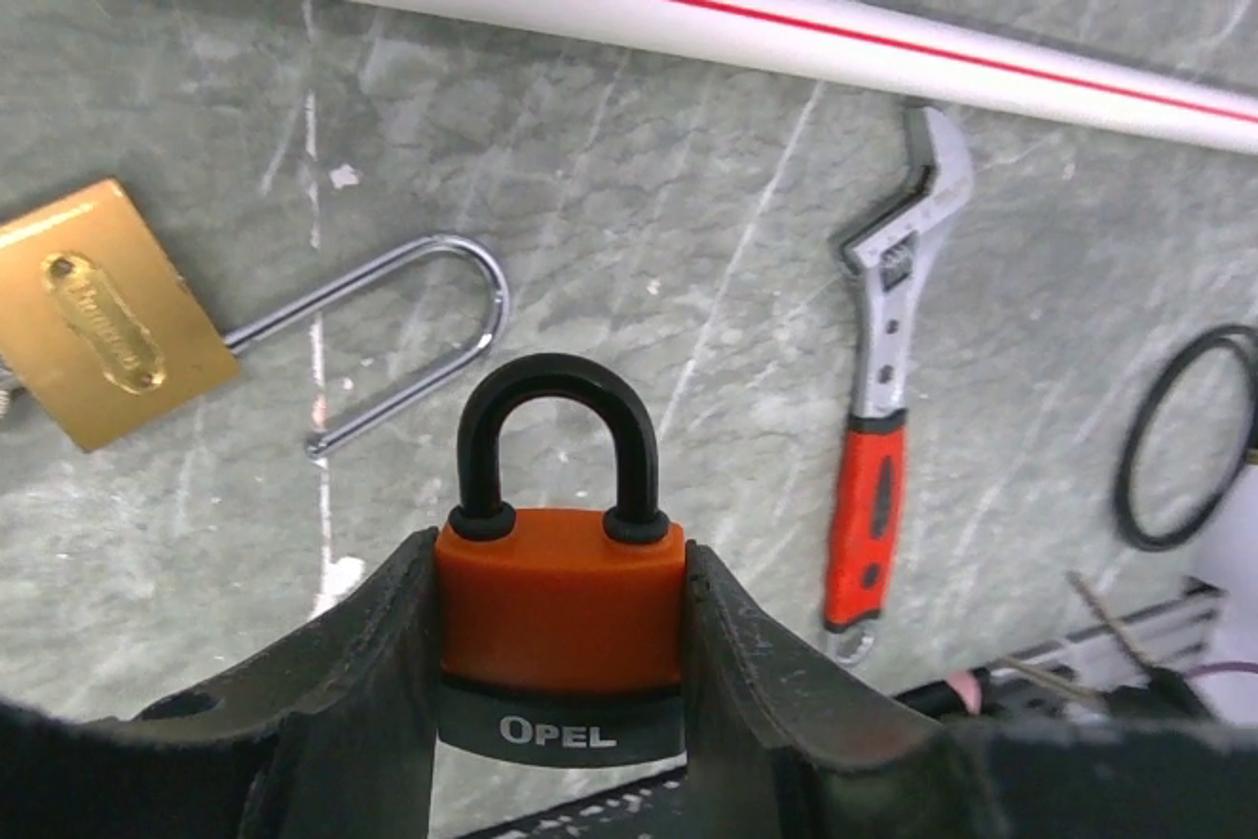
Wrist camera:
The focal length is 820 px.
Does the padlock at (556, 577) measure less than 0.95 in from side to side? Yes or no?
no
